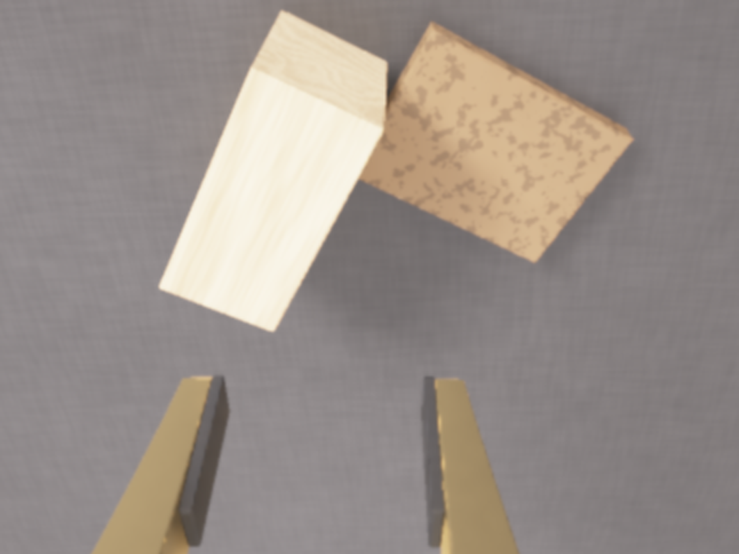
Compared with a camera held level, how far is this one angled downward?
54 degrees
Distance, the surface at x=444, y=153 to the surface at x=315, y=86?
5.5 cm
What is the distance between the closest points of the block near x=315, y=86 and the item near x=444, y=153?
0.4 cm
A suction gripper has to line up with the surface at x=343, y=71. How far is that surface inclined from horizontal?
90 degrees
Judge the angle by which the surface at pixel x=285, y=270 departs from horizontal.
0 degrees
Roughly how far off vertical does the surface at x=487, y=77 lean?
89 degrees
